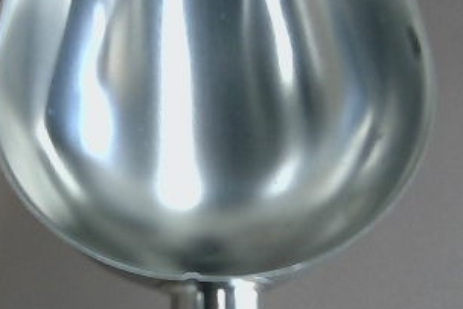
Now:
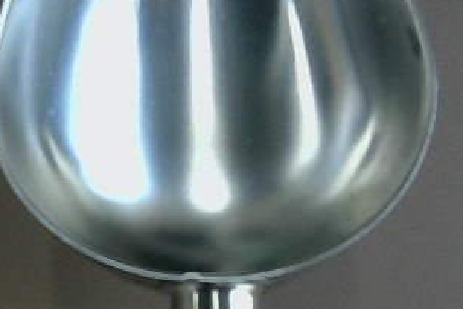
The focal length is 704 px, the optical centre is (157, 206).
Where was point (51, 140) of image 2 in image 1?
moved
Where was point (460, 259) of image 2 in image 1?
out of view
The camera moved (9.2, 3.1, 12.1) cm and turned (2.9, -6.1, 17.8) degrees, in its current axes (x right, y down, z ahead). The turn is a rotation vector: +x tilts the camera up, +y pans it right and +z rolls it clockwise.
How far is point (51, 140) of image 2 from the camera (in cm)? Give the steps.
Same point in image 1: it moved, so can't triangulate
Depth by eye ≈ 13.9 cm
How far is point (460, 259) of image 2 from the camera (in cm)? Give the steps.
Same point in image 1: out of view, so can't triangulate
Depth by eye ≈ 22.3 cm
